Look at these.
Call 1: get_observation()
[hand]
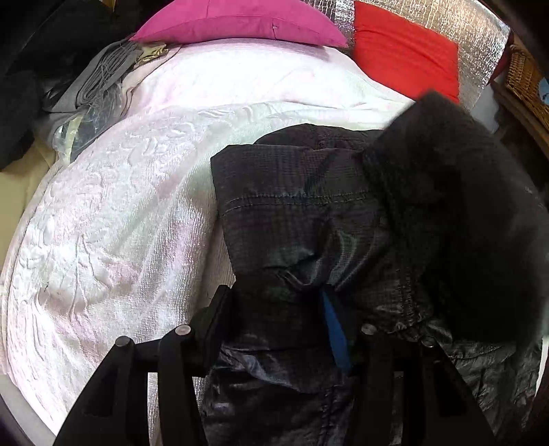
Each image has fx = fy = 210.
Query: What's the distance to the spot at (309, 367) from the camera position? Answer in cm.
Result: 9.9 cm
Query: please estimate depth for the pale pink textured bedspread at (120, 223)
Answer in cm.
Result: 17.0 cm
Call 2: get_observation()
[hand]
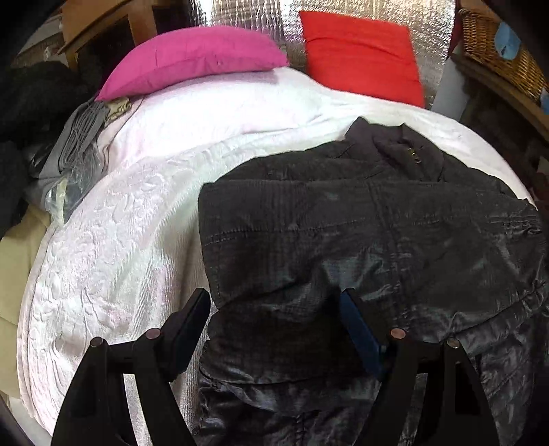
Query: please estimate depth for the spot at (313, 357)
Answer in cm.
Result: 10.1 cm
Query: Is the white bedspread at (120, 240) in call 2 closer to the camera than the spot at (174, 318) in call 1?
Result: no
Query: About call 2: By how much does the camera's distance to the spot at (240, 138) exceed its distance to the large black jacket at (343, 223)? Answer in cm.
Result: 15.8 cm
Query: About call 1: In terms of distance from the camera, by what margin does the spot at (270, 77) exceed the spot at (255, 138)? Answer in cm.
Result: 6.0 cm
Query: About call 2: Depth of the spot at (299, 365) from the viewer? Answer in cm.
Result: 9.8 cm
